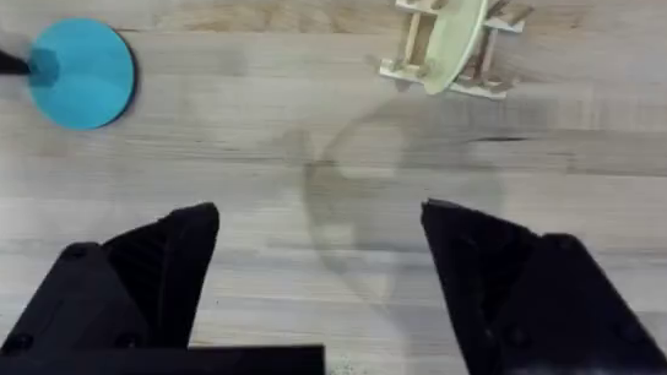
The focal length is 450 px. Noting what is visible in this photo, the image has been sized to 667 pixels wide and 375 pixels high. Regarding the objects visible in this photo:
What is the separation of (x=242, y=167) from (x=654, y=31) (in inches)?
17.17

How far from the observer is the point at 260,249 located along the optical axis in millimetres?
480

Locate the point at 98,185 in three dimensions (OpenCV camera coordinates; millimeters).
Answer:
(-254, -2, 476)

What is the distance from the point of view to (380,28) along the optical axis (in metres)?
0.457

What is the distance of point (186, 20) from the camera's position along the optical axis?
0.459 metres

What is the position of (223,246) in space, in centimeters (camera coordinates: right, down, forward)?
(-11.8, 6.4, 48.0)

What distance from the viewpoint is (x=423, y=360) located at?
48.8 cm

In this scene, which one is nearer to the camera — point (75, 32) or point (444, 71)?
point (444, 71)

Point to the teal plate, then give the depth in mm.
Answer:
[83, 74], 462 mm

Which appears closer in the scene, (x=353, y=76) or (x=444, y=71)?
(x=444, y=71)

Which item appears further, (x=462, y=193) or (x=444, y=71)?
(x=462, y=193)

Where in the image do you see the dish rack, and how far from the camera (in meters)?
(417, 44), 0.456 meters

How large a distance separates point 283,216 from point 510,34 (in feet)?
0.973

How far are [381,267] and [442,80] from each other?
0.205 meters

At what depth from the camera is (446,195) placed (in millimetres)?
471

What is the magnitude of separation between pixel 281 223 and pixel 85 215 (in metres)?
0.215

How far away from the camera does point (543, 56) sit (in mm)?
457

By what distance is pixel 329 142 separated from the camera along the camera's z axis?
46.8 centimetres

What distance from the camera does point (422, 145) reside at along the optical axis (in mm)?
467
